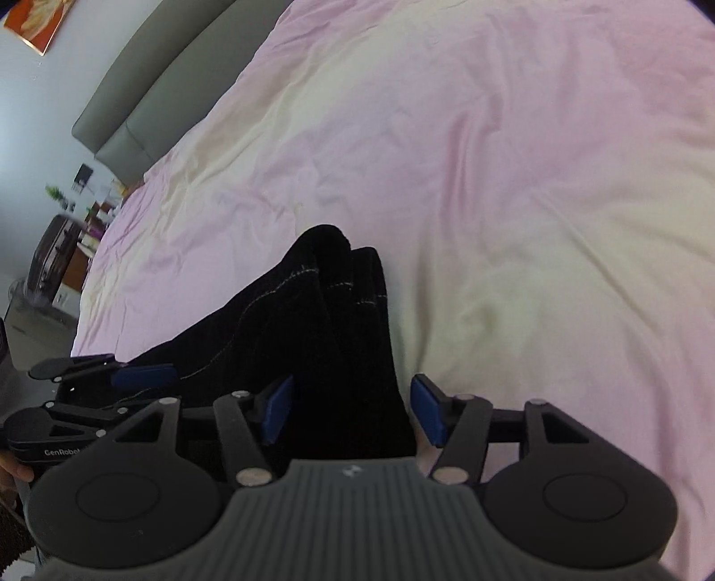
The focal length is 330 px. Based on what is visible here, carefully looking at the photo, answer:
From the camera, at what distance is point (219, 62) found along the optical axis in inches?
33.01

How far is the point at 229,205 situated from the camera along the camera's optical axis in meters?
0.429

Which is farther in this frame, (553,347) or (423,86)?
(423,86)

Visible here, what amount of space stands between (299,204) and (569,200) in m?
0.235

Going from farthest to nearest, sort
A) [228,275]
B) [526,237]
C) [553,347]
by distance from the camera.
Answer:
[228,275] > [526,237] > [553,347]

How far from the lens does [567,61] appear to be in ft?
0.623

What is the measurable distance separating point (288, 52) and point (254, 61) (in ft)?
0.233

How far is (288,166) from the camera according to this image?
36.7 cm

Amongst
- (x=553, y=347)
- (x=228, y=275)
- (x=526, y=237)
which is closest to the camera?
(x=553, y=347)

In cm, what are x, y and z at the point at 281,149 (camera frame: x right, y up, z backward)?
(-9.7, 19.7, -40.0)

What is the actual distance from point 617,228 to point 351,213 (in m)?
0.185

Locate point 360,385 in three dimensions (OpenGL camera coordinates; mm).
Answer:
(2, -41, -160)

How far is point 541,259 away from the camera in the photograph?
6.58 inches

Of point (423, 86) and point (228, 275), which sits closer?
point (423, 86)

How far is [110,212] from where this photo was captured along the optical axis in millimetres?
1506

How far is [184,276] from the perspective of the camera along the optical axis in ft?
1.416

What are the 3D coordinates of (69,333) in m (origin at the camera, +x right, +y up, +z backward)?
(-2.790, -0.330, -2.360)

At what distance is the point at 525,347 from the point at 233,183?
44.4 cm

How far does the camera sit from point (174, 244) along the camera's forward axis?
0.509m

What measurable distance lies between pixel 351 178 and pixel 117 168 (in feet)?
5.045

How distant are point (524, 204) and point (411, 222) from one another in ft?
0.255

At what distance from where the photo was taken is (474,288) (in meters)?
0.185

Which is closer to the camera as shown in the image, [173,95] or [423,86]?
[423,86]
